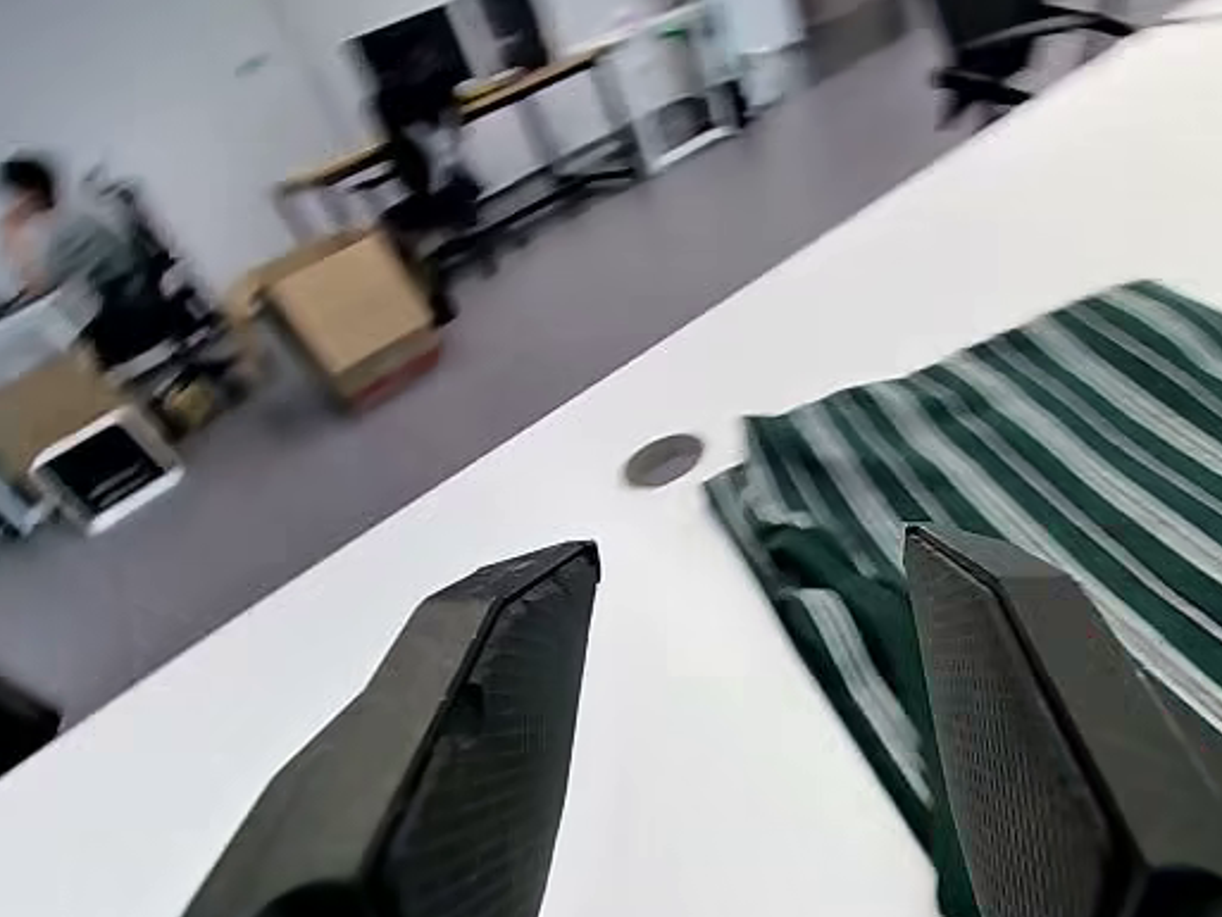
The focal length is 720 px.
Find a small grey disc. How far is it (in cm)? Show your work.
Pixel: (668, 460)
Endpoints: (625, 480), (704, 440)
Span in the image = √((704 - 625)² + (480 - 440)²) = 89 px
Actual span ≈ 5.1 cm
Depth = focal length × actual span / span in the image = 720 × 5.1 / 89 = 41.3 cm
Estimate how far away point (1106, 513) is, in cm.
28.0
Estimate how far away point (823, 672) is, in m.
0.27
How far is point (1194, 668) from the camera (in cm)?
22.3
